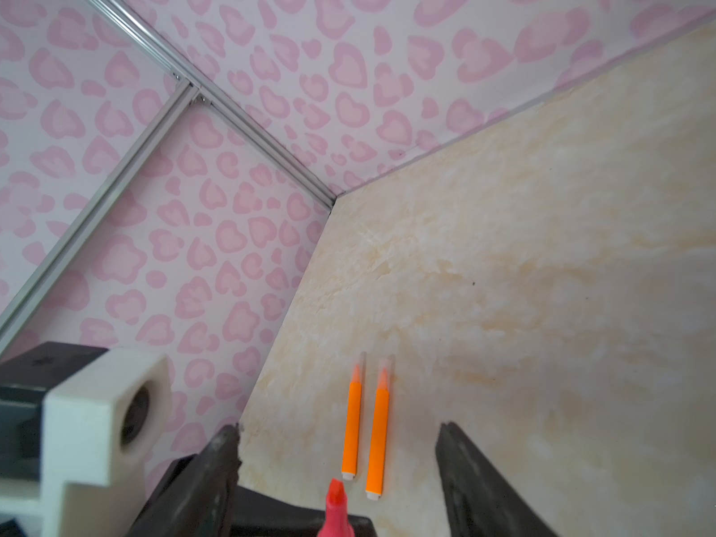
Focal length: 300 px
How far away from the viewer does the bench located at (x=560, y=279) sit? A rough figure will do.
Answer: 0.28 m
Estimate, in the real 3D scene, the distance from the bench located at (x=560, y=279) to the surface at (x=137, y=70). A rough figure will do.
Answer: 0.79 m
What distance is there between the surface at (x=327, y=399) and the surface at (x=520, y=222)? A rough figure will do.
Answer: 0.32 m
